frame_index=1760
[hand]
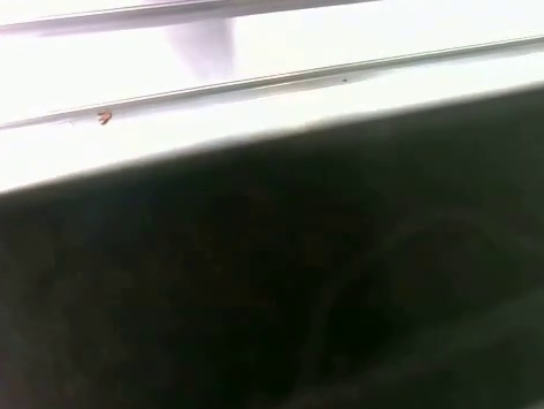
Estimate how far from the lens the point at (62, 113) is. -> Estimated at 19.3 cm.
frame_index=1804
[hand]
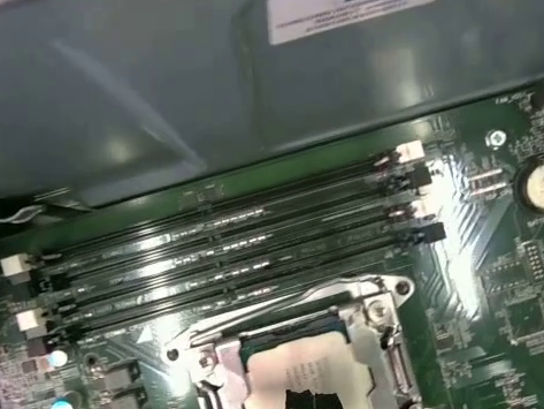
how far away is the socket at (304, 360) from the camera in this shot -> Approximately 17.0 cm.
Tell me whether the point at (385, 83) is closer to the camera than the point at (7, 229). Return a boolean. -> True
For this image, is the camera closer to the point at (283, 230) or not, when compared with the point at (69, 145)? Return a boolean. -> False
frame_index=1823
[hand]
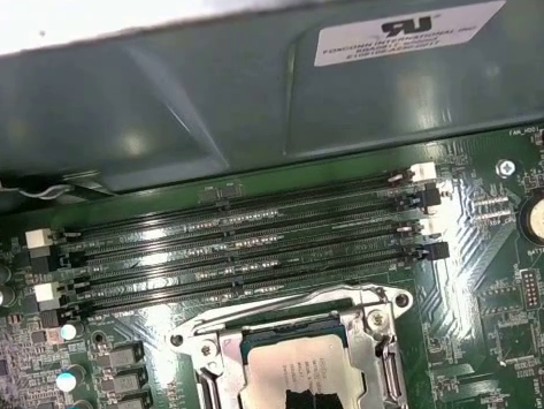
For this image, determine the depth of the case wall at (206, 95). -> Approximately 9.4 cm.
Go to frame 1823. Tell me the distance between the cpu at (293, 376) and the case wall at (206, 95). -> 12.6 cm or so.
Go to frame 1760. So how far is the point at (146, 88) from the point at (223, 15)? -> About 4.9 cm, straight-line.
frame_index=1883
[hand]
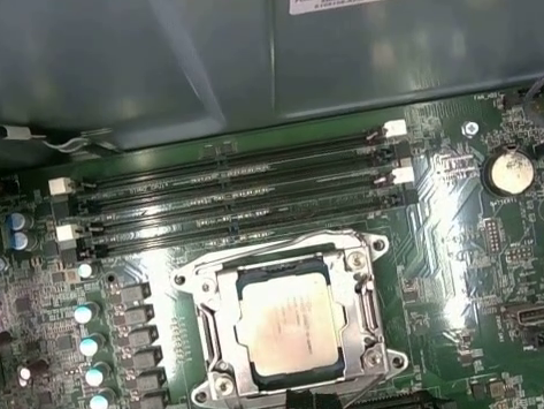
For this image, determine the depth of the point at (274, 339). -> Around 20.5 cm.
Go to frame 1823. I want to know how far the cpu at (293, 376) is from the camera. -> That's 17.8 cm.
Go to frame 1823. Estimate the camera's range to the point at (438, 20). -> Its depth is about 7.7 cm.
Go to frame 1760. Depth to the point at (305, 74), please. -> I'd estimate 22.1 cm.
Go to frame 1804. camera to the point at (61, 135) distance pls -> About 10.1 cm.
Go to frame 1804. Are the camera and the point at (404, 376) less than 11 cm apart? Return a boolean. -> False
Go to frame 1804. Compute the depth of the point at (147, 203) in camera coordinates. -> 18.3 cm.
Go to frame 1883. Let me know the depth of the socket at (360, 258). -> 20.9 cm.
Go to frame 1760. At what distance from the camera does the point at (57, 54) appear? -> Roughly 19.5 cm.
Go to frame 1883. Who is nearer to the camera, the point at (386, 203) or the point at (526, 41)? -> Closer: the point at (526, 41)
